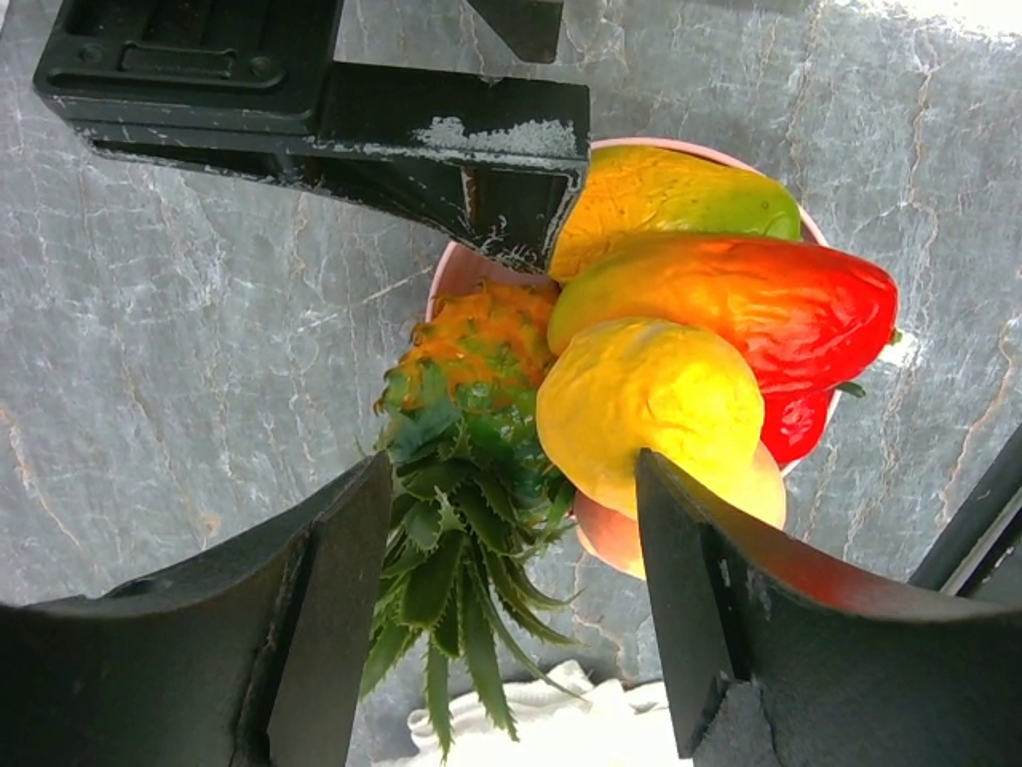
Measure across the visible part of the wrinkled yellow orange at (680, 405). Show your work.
Real span: about 6.1 cm
Edges: (541, 437), (757, 388)
Span in pixels = sqrt((757 - 541)^2 + (437 - 388)^2) = 221 px
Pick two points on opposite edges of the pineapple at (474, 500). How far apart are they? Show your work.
Real span: about 15.3 cm
Edges: (467, 664), (485, 281)
Span in pixels = sqrt((485 - 467)^2 + (664 - 281)^2) = 383 px
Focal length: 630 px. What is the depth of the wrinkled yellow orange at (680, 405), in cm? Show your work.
Depth = focal length * real span / span in pixels = 630 * 6.1 / 221 = 17.4 cm
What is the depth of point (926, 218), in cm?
27.4
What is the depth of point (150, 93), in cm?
11.2
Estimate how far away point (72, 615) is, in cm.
4.2
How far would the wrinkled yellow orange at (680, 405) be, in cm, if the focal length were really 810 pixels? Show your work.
Depth = focal length * real span / span in pixels = 810 * 6.1 / 221 = 22.4 cm
